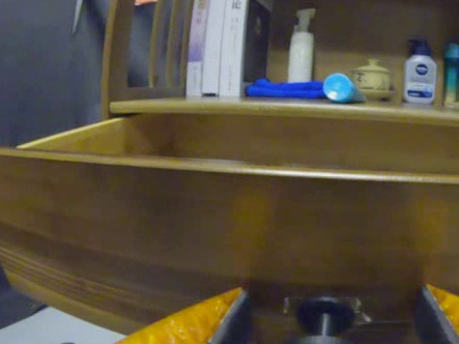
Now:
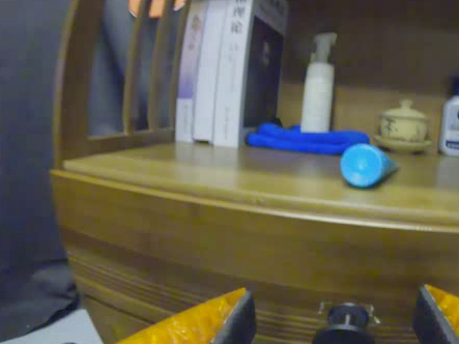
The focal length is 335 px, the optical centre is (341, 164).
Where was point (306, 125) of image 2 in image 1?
[292, 80]
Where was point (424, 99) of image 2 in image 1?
[388, 58]
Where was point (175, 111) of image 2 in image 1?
[186, 72]
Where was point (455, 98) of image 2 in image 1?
[413, 57]
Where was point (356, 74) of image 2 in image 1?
[332, 40]
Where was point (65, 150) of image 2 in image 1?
[111, 96]
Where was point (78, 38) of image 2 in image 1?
[122, 11]
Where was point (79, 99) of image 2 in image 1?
[123, 56]
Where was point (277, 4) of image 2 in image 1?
out of view
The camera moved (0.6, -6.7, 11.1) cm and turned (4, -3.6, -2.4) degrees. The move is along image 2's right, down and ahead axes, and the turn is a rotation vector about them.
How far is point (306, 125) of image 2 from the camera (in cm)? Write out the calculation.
In image 1: (292, 80)
Lens distortion: too large to triangulate
Depth by eye ≈ 49.8 cm
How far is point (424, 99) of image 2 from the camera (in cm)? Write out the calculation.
In image 1: (388, 58)
Lens distortion: too large to triangulate
Depth by eye ≈ 51.9 cm
